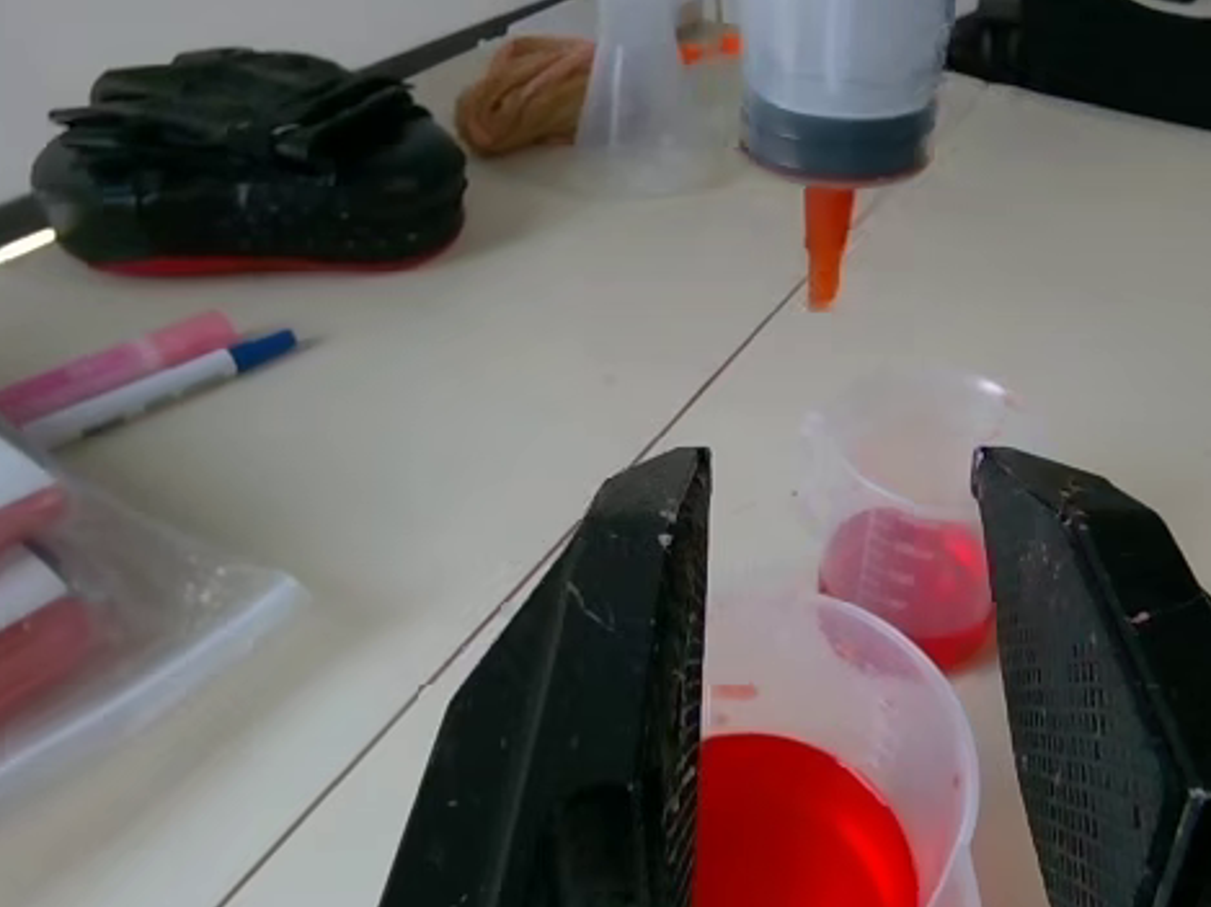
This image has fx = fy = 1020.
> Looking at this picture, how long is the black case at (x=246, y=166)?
8.5 inches
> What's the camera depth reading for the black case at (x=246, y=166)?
20.0 inches
